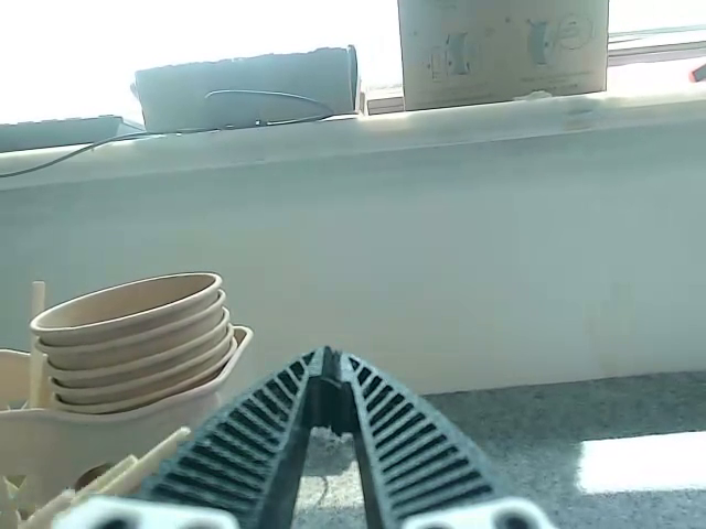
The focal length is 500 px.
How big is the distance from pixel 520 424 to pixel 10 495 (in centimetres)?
36.9

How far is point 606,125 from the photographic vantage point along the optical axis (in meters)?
0.424

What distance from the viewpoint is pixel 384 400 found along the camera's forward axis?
0.350 ft

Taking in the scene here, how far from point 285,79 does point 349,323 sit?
0.762 feet

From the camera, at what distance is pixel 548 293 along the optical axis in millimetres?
484

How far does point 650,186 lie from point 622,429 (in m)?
0.219

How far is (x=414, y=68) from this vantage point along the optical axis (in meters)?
0.482

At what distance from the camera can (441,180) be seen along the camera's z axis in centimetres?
46.0

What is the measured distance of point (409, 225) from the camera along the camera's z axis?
18.53 inches

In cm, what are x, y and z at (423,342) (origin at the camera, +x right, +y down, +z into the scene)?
(5.8, 7.7, 49.7)

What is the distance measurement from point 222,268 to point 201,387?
305mm

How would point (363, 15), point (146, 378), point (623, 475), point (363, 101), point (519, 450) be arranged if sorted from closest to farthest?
point (146, 378) → point (623, 475) → point (519, 450) → point (363, 101) → point (363, 15)

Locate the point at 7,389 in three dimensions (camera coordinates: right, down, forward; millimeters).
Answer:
(-187, 65, 260)

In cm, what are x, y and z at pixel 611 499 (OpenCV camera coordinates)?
(16.5, 15.7, 33.4)

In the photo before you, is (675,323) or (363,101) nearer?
(363,101)

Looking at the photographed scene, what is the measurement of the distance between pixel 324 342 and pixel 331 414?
0.390 meters

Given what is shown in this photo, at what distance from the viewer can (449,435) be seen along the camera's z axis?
93 mm

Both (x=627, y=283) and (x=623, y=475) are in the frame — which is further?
(x=627, y=283)

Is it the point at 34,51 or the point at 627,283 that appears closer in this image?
the point at 627,283

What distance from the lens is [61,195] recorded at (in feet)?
1.536

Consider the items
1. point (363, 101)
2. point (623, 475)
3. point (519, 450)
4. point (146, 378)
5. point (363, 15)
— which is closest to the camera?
point (146, 378)

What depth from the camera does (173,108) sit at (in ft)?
1.413

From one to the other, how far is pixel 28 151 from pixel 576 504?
51.2 centimetres
